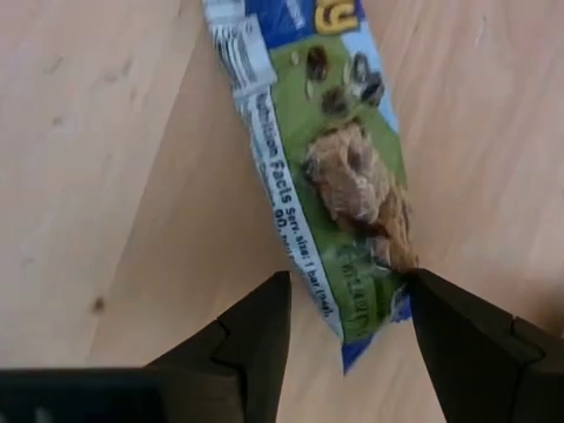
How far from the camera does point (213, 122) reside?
0.107 metres

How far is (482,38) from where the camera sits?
11.2 centimetres

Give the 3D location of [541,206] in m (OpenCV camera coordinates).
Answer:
(0.090, -0.002, 0.124)

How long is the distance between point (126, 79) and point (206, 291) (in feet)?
0.204

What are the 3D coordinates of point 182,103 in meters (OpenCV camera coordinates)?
(-0.026, -0.029, 0.105)

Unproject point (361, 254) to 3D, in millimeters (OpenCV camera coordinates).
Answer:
(21, 11, 98)

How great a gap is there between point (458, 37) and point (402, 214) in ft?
0.192

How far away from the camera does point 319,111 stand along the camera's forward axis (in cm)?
9.7

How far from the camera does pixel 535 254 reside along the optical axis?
0.417 ft

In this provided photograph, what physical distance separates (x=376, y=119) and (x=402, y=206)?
0.081 feet

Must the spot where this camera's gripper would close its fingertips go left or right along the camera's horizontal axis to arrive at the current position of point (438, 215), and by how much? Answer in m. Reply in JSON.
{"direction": "right", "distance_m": 0.032}

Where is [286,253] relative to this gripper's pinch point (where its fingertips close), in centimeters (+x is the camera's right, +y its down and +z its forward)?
(-1.8, -0.8, 0.8)

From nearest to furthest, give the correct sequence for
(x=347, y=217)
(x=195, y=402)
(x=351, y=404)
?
1. (x=195, y=402)
2. (x=347, y=217)
3. (x=351, y=404)

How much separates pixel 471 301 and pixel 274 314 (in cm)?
4.3

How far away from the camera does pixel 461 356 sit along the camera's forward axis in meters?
0.075

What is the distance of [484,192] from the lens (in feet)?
0.396

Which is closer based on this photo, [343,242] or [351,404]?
[343,242]

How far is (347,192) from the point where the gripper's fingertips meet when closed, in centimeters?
2.7

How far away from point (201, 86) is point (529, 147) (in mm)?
106

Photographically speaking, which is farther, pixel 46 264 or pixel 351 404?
pixel 351 404

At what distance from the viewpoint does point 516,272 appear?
127 millimetres

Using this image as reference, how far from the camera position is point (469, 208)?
0.121 meters

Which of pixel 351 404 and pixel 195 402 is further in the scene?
pixel 351 404

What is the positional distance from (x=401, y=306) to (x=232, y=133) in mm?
68

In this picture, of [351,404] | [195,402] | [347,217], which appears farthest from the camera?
[351,404]

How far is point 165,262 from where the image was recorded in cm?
11.2

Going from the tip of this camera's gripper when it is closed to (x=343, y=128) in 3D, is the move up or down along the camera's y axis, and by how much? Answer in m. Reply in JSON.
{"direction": "up", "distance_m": 0.042}
